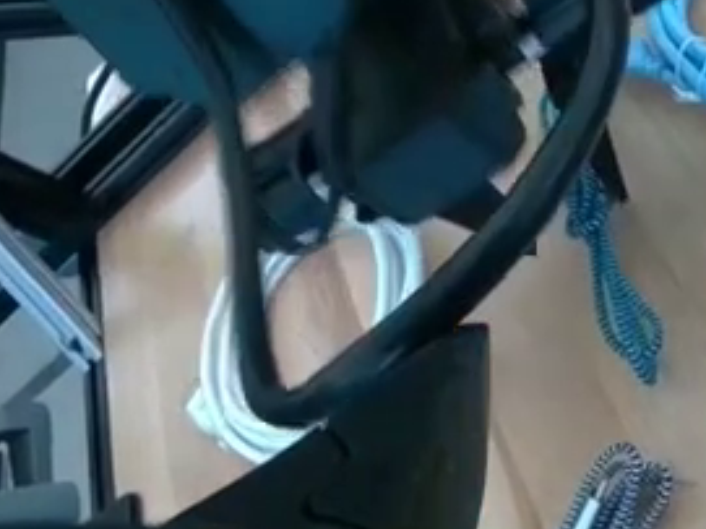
Is the point at column 319, row 300 or the point at column 399, row 209 the nearer one?
The point at column 399, row 209
I want to know how far the point at column 126, row 209 is from the point at column 358, row 298. (Unit: cm) Round it.
26 cm
what depth is the point at column 175, row 360 at
(Unit: cm) Round it.
52 cm
Which has the larger depth value, the point at column 14, row 212 or the point at column 16, row 32?
The point at column 14, row 212
From this vantage point, how far off is the point at column 358, row 298? (Unit: cm) Round it.
43 cm
Give me the depth of the point at column 126, row 209. (Unit: cm) Round it.
63 cm
